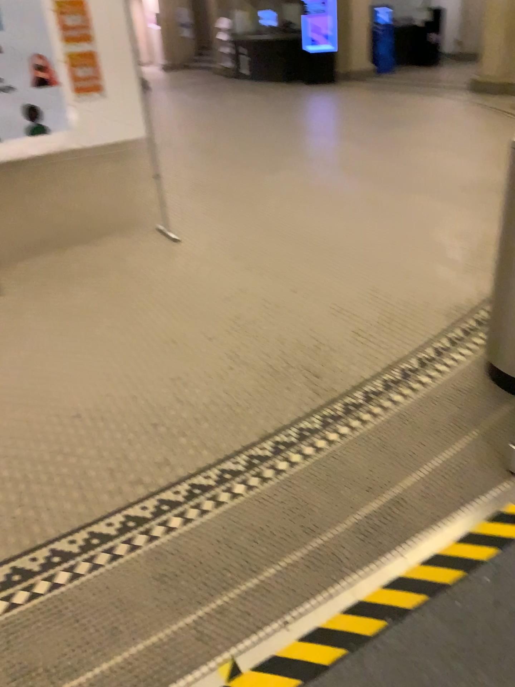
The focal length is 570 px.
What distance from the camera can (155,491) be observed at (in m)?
2.00

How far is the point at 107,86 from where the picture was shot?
3.89m

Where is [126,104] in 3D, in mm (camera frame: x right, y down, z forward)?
(-919, -1631, 4008)

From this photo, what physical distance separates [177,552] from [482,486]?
40.1 inches

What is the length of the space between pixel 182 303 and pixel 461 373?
5.20ft

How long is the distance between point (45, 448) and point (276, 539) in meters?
1.02

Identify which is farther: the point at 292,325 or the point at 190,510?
the point at 292,325

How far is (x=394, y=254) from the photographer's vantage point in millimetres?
3631

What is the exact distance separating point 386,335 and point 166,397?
111 cm

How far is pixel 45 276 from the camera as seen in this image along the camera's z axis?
3805 millimetres

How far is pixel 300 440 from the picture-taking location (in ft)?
7.13

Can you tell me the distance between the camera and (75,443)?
2.26m

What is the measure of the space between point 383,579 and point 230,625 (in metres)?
0.45

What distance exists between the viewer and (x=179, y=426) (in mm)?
2301

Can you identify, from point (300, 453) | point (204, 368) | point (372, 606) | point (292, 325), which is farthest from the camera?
point (292, 325)

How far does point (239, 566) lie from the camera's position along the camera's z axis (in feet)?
5.57

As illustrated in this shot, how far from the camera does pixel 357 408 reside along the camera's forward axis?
2320 millimetres

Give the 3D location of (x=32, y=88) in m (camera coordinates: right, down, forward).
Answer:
(-1.44, -1.59, 3.65)

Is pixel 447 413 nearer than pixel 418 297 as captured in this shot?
Yes

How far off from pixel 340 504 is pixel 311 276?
5.97 ft

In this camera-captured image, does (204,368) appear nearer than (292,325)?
Yes

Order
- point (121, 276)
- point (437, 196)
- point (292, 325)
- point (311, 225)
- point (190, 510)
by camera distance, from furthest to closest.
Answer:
point (437, 196) > point (311, 225) > point (121, 276) > point (292, 325) > point (190, 510)

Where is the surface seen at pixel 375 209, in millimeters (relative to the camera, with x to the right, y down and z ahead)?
(930, -988, 4434)
